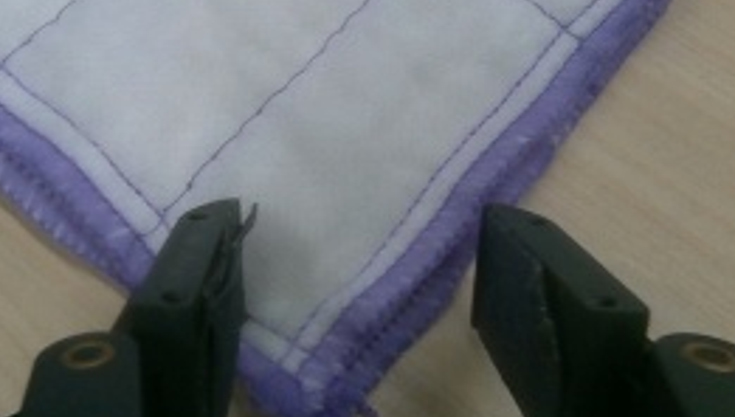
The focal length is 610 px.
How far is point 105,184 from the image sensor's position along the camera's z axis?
116 mm

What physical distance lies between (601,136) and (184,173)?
8.7 centimetres

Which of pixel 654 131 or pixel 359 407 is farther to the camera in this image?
pixel 654 131

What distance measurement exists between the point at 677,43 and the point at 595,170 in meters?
0.039

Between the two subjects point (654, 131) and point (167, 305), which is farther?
point (654, 131)

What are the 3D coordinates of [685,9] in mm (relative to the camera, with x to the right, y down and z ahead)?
(73, -46, 148)

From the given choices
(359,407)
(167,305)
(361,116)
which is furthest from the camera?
(361,116)

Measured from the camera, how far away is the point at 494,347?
0.322ft

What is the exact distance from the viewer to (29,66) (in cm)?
12.2

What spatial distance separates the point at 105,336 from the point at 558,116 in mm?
99

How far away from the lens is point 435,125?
0.427 ft

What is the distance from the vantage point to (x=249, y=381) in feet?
0.347

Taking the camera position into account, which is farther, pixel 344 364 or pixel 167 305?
pixel 344 364

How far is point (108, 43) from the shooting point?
0.127 m

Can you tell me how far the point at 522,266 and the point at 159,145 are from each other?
0.076 m

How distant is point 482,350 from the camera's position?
11.5 centimetres

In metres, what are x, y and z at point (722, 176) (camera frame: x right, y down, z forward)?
(0.073, -0.007, 0.134)

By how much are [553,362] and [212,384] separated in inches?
1.61

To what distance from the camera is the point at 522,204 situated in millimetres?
127

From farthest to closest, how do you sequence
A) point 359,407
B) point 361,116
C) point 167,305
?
point 361,116 → point 359,407 → point 167,305

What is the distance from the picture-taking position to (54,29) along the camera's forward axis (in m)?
0.126

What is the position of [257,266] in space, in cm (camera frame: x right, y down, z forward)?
(-2.1, 1.1, 11.5)

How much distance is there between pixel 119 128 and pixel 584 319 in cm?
9.5
